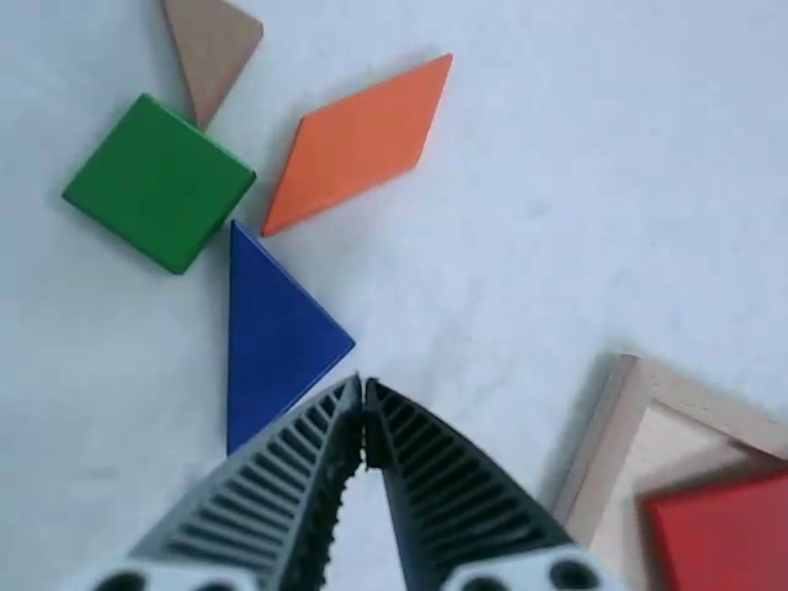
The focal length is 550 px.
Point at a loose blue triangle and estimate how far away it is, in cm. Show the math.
Position in the image: (272, 334)
Edge pixels: (227, 337), (352, 339)
Size in the image = sqrt((352 - 227)^2 + (339 - 337)^2) = 125 px
Real size ≈ 3.3 cm
Depth = focal length * real size / size in the image = 550 * 3.3 / 125 = 14.5 cm
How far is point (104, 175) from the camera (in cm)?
14.6
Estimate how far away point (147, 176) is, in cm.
14.8
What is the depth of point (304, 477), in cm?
9.4
